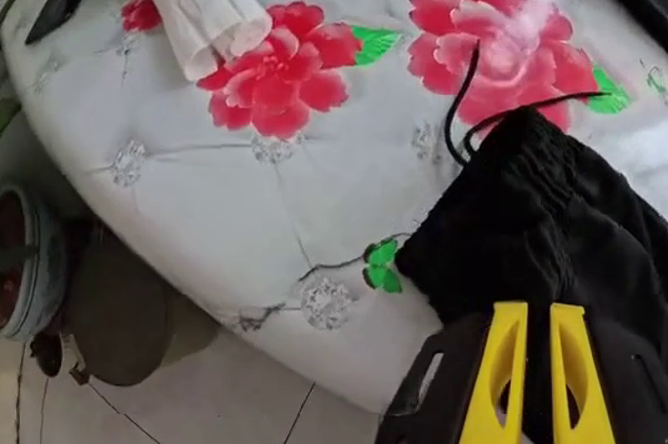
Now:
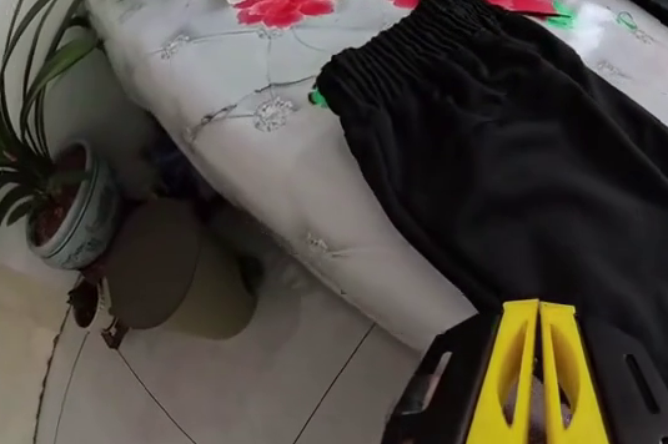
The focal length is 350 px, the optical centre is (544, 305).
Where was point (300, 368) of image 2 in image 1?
[278, 372]
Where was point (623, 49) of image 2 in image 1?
[653, 129]
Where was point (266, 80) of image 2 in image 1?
[294, 246]
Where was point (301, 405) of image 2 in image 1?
[285, 408]
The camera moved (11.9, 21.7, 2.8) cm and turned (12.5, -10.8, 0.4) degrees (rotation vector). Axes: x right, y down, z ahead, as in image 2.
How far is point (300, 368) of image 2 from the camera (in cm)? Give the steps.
Same point in image 1: (278, 372)
Lens distortion: too large to triangulate
Depth by eye ~ 93.3 cm
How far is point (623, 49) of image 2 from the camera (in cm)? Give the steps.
Same point in image 1: (653, 129)
Lens distortion: too large to triangulate
Depth by eye ~ 41.6 cm
